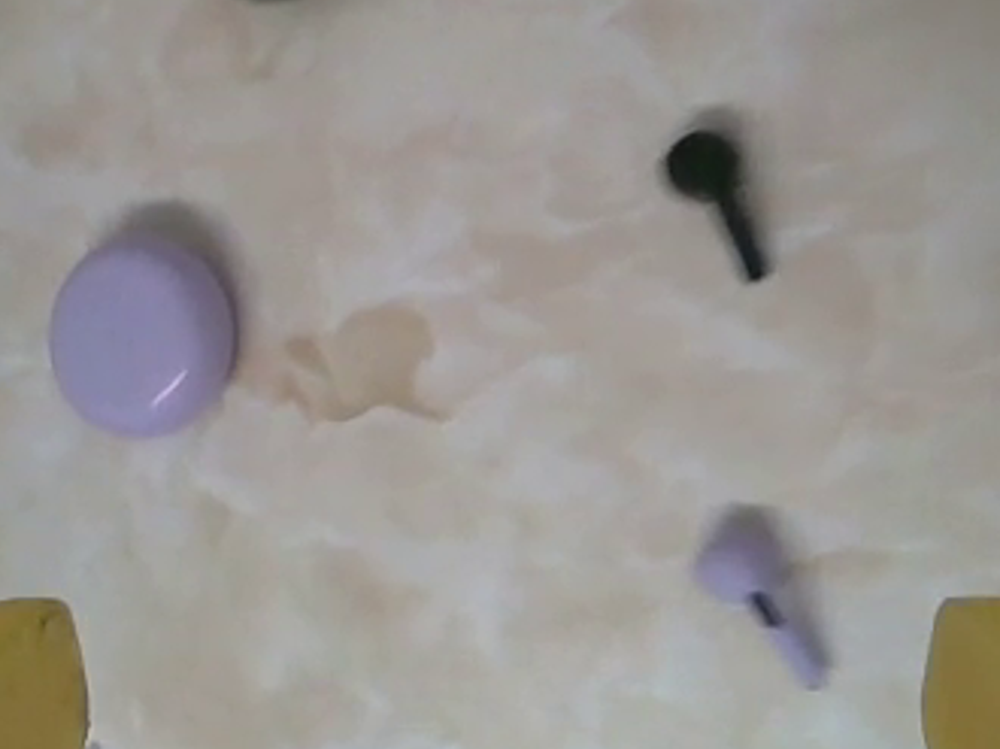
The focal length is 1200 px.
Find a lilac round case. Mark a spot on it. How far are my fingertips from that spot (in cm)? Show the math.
Where the fingertips would meet: at (505, 657), depth ≈ 9.3 cm
Lilac round case: at (143, 313), depth ≈ 28.5 cm
Ahead = object depth - fingertip depth = 28.5 - 9.3 = 19.2 cm
Right of the fingertips ≈ -8.5 cm
Down from the fingertips ≈ -1.0 cm
Distance = √(ahead² + right² + down²) = √(19.2² + (-8.5)² + (-1.0)²) = 21.0 cm
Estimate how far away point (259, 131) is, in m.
0.296
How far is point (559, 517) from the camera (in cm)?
25.8
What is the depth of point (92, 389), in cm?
29.1
